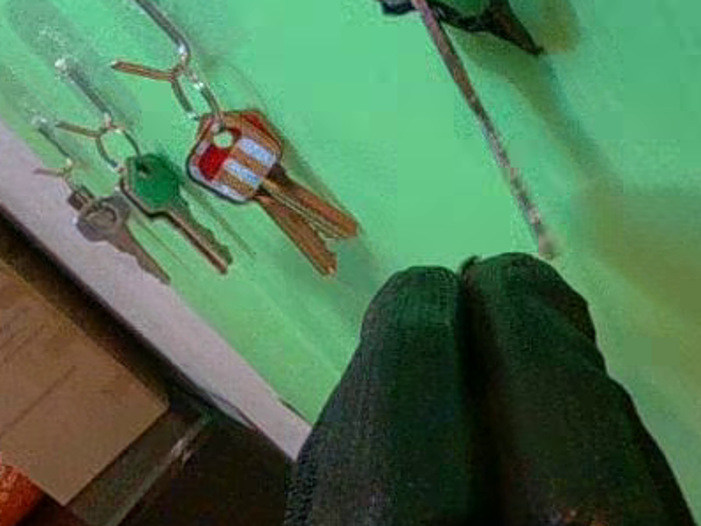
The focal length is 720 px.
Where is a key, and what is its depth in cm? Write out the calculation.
Pixel: (152, 184)
Endpoints: (127, 160), (231, 263)
Size in pixels = sqrt((231 - 127)^2 + (263 - 160)^2) = 146 px
Actual size ≈ 5.3 cm
Depth = focal length * actual size / size in pixels = 720 * 5.3 / 146 = 26.1 cm
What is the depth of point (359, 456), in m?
0.063
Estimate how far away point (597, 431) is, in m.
0.064
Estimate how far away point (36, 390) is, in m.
0.816
